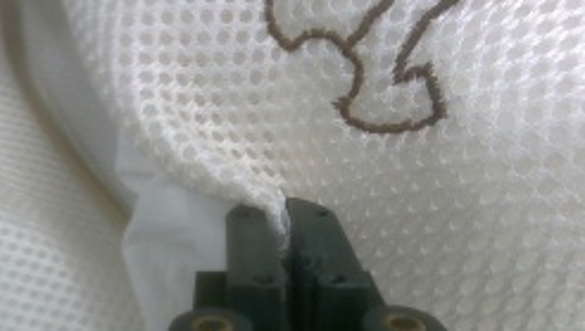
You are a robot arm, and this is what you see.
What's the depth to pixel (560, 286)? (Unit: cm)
Pixel (560, 286) sits about 11.5 cm away.
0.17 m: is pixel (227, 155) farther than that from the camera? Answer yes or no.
no
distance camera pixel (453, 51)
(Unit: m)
Maybe 0.122 m.
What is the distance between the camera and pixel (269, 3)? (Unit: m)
0.118 m.
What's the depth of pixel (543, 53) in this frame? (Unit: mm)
About 116 mm from the camera.
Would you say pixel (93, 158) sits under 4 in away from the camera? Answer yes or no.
no
